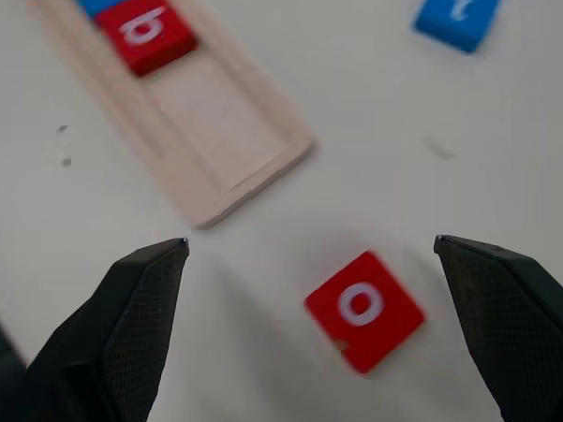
- The surface at <401, 400> is how far from the camera?
- 0.129 m
- What's the range from the camera to the surface at <324, 365>?
- 0.133 m
- How far into the scene is the surface at <415, 405>, counting from the camera?
- 0.128 m
- Does the surface at <400, 356> lie beyond 0.3 m of the camera?
- no
- If you stretched a string from the surface at <401, 400> straight to the surface at <200, 33>, how long would it be?
- 0.178 m
- Would you say the surface at <274, 354> sits under 0.31 m away from the camera?
- yes
- Could you estimate how far the surface at <200, 33> is from the camera?
- 0.174 m
